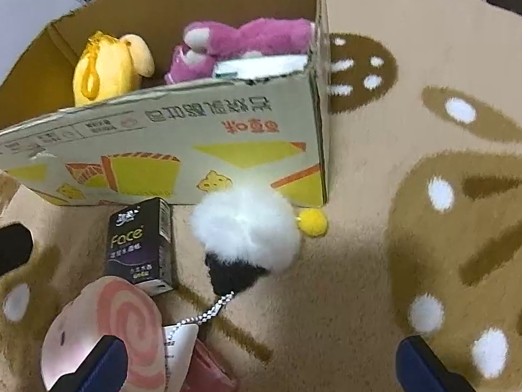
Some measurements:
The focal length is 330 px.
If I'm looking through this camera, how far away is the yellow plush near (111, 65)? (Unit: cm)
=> 21.0 cm
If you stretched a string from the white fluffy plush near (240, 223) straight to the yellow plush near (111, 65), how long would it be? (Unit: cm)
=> 17.2 cm
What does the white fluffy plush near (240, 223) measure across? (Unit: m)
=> 0.057 m
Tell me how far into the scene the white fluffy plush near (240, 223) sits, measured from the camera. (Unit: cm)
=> 16.3 cm
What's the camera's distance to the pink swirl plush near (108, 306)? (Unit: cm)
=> 14.8 cm
